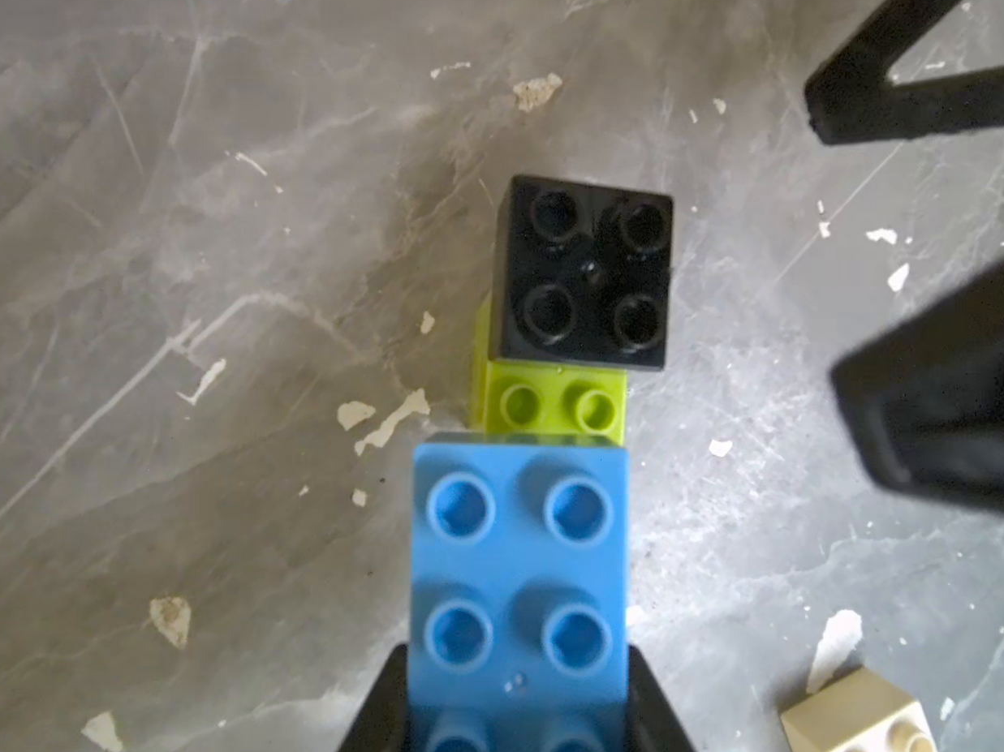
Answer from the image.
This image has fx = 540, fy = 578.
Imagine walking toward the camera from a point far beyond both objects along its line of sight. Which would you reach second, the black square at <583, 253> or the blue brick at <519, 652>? the blue brick
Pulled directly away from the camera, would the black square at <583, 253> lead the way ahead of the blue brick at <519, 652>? yes
